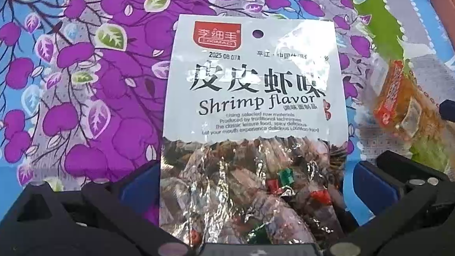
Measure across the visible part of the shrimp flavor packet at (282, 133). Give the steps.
Real size ≈ 10.7 cm
Edge pixels: (163, 129), (347, 136)
Size in the image = √((347 - 163)² + (136 - 129)²) = 184 px
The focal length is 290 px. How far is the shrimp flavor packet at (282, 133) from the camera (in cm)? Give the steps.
Distance = focal length × real size / size in the image = 290 × 10.7 / 184 = 16.9 cm
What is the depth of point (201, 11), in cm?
21.0
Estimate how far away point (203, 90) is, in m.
0.173
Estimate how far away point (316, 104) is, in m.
0.183
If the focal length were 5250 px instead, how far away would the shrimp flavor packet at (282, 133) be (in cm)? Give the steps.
Distance = focal length × real size / size in the image = 5250 × 10.7 / 184 = 305.3 cm
